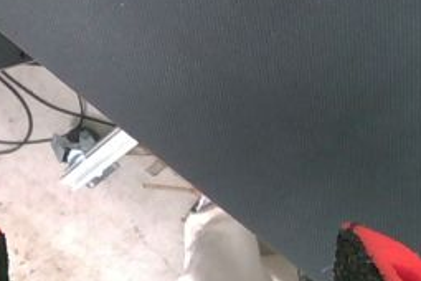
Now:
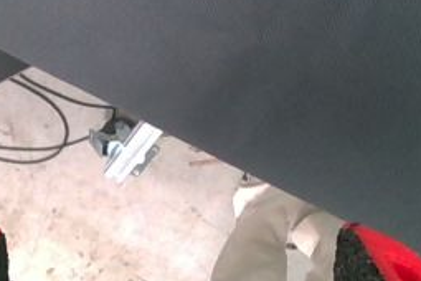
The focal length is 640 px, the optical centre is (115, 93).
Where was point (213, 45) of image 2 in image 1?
[291, 142]
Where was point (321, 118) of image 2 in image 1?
[368, 224]
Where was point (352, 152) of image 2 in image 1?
hidden
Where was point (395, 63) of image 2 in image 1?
out of view
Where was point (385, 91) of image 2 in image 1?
out of view
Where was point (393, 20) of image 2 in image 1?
out of view
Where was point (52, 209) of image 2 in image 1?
out of view
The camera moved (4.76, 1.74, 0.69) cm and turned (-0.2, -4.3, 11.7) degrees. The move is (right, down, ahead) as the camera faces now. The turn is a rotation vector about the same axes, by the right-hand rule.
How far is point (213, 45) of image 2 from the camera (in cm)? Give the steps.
Match in image 1: (291, 142)
Lens distortion: small
With the camera's turn undone = (291, 142) rotated by (0.2, 4.3, -11.7) degrees = (350, 98)
Disparity in x = 350 - 213 = 137 px
Pixels from centre = 350 - 115 = 235 px
Depth = (focal length * move right - pixels from centre * move ahead) / disparity = (640 * 4.76 - 235 * 0.69) / 137 = (3046.4 - 162.15) / 137 = 2884.25 / 137 = 21.1 cm
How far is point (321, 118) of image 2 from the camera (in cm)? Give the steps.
Match in image 1: (368, 224)
Lens distortion: small
With the camera's turn undone = (368, 224) rotated by (0.2, 4.3, -11.7) degrees = (447, 165)
Disparity in x = 447 - 321 = 126 px
Pixels from centre = 447 - 115 = 332 px
Depth = (focal length * move right - pixels from centre * move ahead) / disparity = (640 * 4.76 - 332 * 0.69) / 126 = (3046.4 - 229.08) / 126 = 2817.32 / 126 = 22.4 cm
